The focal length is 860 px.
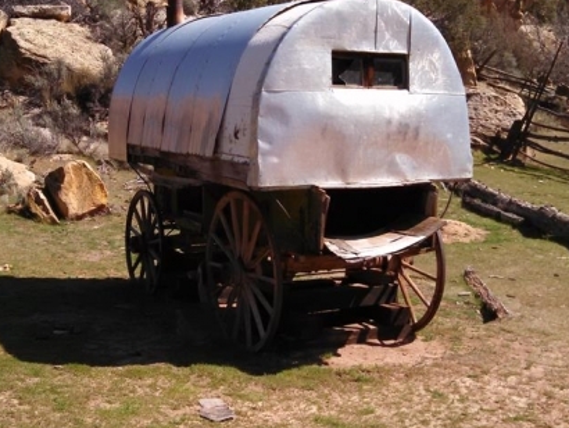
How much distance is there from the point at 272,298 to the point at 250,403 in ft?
5.04

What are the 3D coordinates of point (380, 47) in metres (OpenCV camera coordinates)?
(0.88, -1.52, 7.83)

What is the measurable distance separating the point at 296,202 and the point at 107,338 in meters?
2.48

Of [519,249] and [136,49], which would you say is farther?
[519,249]

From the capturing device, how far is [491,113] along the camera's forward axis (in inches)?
952

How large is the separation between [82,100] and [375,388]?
1537 centimetres

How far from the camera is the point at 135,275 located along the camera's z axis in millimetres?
11323

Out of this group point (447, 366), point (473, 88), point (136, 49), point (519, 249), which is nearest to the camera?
point (447, 366)

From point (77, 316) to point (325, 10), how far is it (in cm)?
431

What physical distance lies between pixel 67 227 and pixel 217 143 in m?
6.38

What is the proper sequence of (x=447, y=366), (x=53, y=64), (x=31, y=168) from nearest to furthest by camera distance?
(x=447, y=366), (x=31, y=168), (x=53, y=64)

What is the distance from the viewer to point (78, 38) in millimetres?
22642

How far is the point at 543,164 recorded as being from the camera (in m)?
22.3

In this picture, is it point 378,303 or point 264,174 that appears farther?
point 378,303

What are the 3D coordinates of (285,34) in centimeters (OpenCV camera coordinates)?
(1, -155, 741)

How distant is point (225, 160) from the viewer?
7.87 metres

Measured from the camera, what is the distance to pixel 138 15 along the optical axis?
77.0 feet

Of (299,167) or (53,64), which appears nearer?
(299,167)

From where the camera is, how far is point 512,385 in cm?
736

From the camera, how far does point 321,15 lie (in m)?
7.53

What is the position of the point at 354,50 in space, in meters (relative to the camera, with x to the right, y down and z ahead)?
(0.63, -1.47, 7.70)

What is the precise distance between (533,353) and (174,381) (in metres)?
3.47

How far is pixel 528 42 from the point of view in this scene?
43.9 metres
